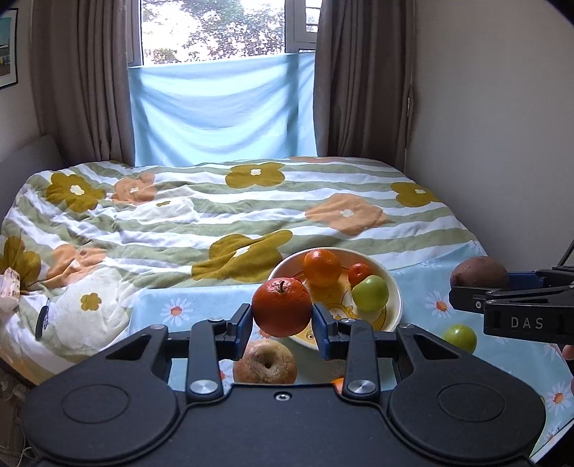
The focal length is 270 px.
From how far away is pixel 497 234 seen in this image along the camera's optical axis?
828 millimetres

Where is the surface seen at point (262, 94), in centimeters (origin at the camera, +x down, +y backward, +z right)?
(-89.5, -136.8, -12.2)

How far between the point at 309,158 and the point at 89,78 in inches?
52.12

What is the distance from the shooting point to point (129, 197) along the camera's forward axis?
3.473ft

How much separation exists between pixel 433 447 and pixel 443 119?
1407 mm

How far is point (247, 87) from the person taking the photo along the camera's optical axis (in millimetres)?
1329

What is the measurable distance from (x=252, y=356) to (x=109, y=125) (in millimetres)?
1562

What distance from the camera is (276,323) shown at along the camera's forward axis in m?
0.140

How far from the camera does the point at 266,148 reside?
155.6 cm

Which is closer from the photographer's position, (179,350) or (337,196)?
(179,350)

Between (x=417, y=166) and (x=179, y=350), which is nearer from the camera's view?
(x=179, y=350)

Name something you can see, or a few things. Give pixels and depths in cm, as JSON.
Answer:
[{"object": "small tangerine", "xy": [359, 273], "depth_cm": 40.0}, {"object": "cream bowl", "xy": [392, 287], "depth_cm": 38.1}, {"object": "green apple", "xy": [370, 292], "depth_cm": 35.4}, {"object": "flowered striped quilt", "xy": [215, 216], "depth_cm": 94.4}, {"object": "stem", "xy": [281, 286], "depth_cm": 14.4}, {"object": "green fruit", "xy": [461, 337], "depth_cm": 28.4}]

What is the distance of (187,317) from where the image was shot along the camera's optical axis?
0.376 m

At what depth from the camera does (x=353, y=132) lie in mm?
1414

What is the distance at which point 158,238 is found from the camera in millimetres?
843

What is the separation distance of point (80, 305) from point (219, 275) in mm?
414

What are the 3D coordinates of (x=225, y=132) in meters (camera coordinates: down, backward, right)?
(-0.697, -1.465, -0.341)

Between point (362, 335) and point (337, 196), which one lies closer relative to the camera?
point (362, 335)
